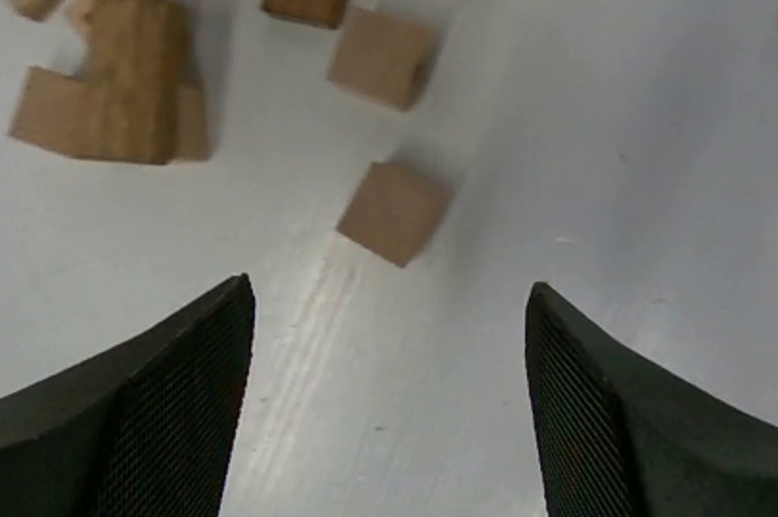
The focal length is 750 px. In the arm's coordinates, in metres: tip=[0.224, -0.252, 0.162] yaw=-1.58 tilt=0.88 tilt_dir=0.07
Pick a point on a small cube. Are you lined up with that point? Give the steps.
Small cube: pixel (391, 211)
Spot straight below the gripper: (443, 245)
Gap right in the image ≈ -0.018 m
Gap up in the image ≈ 0.014 m
Image right, in the arm's axes = (cos(yaw), sin(yaw)) = (cos(-1.58), sin(-1.58)) = (-0.009, -1.000)
Image up, in the arm's axes = (-sin(yaw), cos(yaw)) = (1.000, -0.009)
Move = gap right * image right + gap up * image up = -0.018 * (-0.009, -1.000) + 0.014 * (1.000, -0.009) = (0.014, 0.018) m
New position = tip + move = (0.224, -0.252) + (0.014, 0.018) = (0.238, -0.234) m
Length of the move = sqrt(0.014^2 + 0.018^2) = 0.023 m
Lined up (within 0.02 m)? 0.023 >= 0.02, so no
